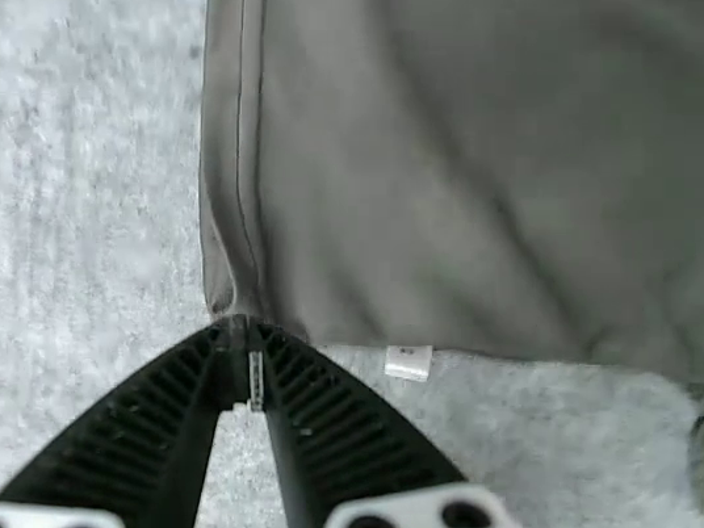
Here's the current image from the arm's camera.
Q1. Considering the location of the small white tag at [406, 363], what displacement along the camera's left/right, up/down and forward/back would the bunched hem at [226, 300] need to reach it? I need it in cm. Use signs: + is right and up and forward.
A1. [+6.6, -2.5, +1.1]

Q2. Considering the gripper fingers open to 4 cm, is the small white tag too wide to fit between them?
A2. No

